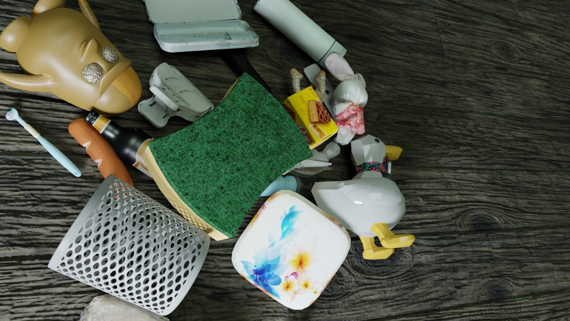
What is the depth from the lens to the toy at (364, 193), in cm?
84.9
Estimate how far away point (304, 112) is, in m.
0.787
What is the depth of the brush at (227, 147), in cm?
71.1
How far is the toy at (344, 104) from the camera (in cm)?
91.5
